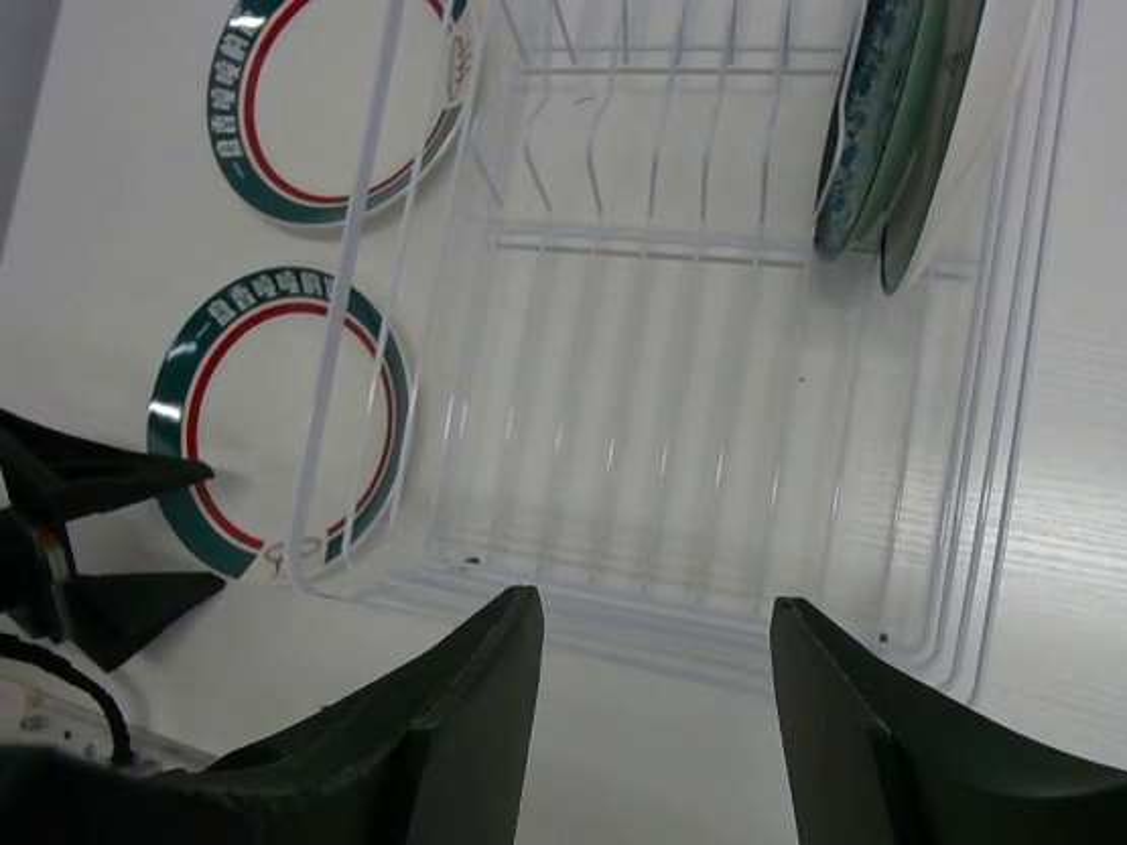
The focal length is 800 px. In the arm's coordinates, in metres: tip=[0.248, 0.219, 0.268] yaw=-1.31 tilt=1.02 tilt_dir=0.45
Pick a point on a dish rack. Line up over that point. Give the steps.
Dish rack: at (683, 421)
Going straight down, the gripper lands at: (818, 609)
Error right in the picture: about -0.070 m
Error up in the picture: about 0.103 m
Picture right, in the arm's axes = (cos(yaw), sin(yaw)) = (cos(-1.31), sin(-1.31)) = (0.258, -0.966)
Picture up, in the arm's axes = (-sin(yaw), cos(yaw)) = (0.966, 0.258)
Move = error right * picture right + error up * picture up = -0.070 * (0.258, -0.966) + 0.103 * (0.966, 0.258) = (0.081, 0.094) m
New position = tip + move = (0.248, 0.219) + (0.081, 0.094) = (0.329, 0.313) m
Length of the move = sqrt(0.081^2 + 0.094^2) = 0.124 m
Lined up to begin with (within 0.02 m)? 0.124 >= 0.02, so no
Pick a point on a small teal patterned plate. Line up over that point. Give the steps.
Small teal patterned plate: at (874, 86)
Going straight down, the gripper lands at: (818, 609)
Error right in the picture: about 0.043 m
Error up in the picture: about 0.222 m
Picture right, in the arm's axes = (cos(yaw), sin(yaw)) = (cos(-1.31), sin(-1.31)) = (0.258, -0.966)
Picture up, in the arm's axes = (-sin(yaw), cos(yaw)) = (0.966, 0.258)
Move = error right * picture right + error up * picture up = 0.043 * (0.258, -0.966) + 0.222 * (0.966, 0.258) = (0.226, 0.016) m
New position = tip + move = (0.248, 0.219) + (0.226, 0.016) = (0.474, 0.235) m
Length of the move = sqrt(0.226^2 + 0.016^2) = 0.227 m
Lined up to begin with (within 0.02 m)? 0.227 >= 0.02, so no
